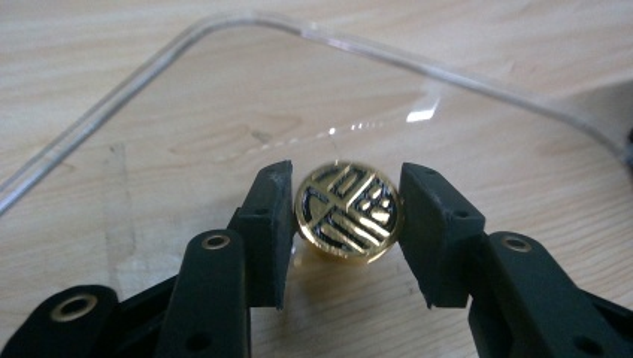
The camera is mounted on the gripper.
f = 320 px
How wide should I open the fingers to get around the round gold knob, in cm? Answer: Roughly 2.9 cm.
